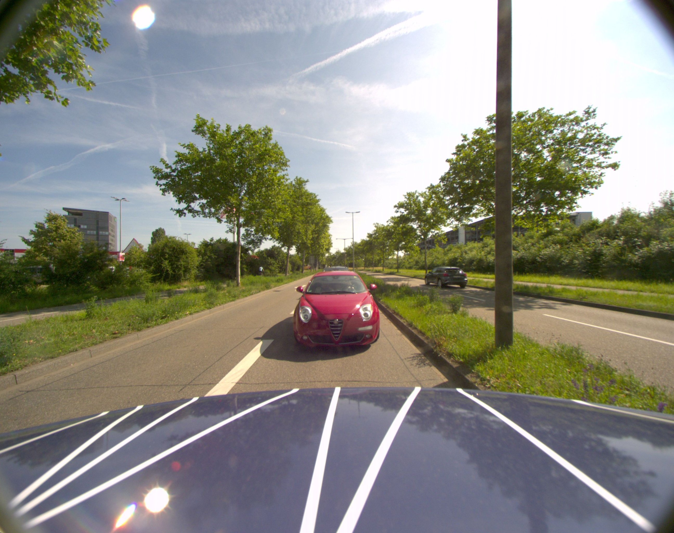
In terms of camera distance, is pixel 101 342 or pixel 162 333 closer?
pixel 101 342

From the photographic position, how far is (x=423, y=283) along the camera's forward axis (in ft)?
72.4

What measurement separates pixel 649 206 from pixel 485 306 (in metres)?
27.1

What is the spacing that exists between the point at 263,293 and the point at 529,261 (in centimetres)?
3026

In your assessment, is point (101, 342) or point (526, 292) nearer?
point (101, 342)

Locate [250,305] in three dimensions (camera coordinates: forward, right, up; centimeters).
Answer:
(1095, -407, -170)

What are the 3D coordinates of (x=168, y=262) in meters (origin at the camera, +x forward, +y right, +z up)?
(18.77, -13.44, 0.51)

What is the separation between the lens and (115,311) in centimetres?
874

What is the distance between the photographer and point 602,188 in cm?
1391

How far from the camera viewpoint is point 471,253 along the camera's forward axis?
4347 cm

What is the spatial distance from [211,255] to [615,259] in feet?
117

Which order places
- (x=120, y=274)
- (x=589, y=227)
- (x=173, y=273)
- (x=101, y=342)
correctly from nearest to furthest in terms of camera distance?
(x=101, y=342)
(x=120, y=274)
(x=173, y=273)
(x=589, y=227)

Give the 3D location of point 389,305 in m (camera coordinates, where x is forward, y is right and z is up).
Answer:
(7.98, 1.74, -1.24)

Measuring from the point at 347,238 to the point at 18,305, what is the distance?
65532mm

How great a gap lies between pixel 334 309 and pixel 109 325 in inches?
245

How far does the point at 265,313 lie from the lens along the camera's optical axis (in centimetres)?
884

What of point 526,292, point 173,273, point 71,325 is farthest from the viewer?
point 173,273

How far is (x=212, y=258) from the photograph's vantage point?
24.2m

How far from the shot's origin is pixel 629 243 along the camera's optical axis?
19457 millimetres

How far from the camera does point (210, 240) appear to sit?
28.5 m

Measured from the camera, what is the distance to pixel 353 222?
37.8 metres

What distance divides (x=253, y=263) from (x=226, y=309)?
28.9m

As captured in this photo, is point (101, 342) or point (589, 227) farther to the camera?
point (589, 227)
